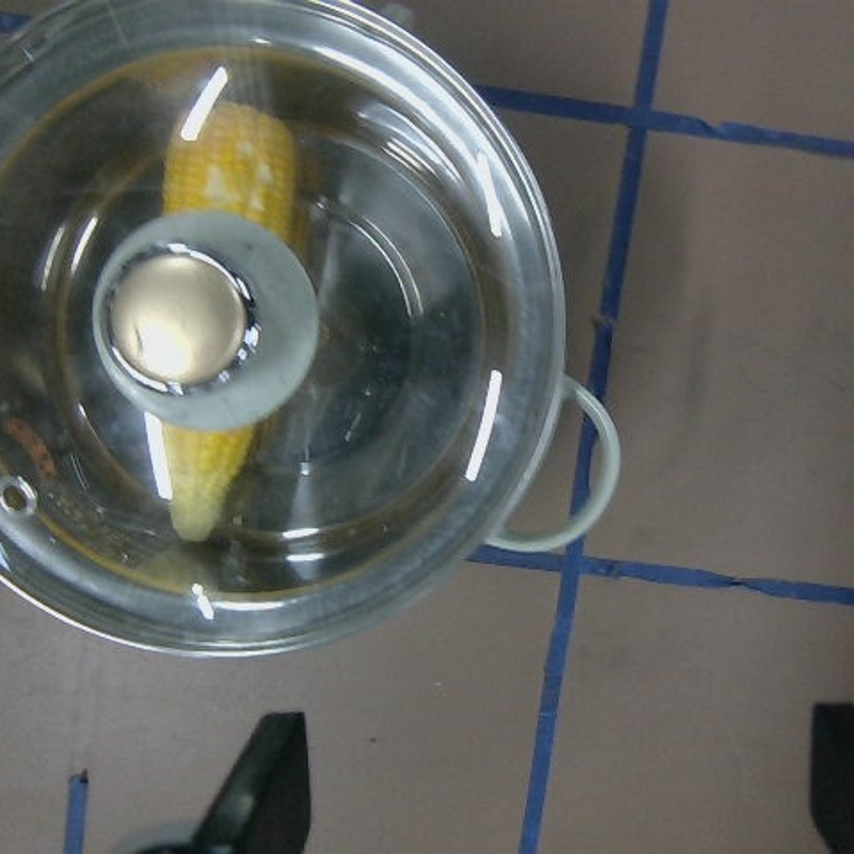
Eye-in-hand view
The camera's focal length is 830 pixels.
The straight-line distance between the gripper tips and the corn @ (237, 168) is 10.4 in.
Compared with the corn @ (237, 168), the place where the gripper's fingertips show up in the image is lower.
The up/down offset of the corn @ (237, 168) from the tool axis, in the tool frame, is 5.6 in up.
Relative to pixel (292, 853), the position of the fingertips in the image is higher.
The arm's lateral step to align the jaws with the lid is 3.4 in left.
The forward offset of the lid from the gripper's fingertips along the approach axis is 3.6 in.
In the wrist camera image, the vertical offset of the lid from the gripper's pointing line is 3.3 in up.
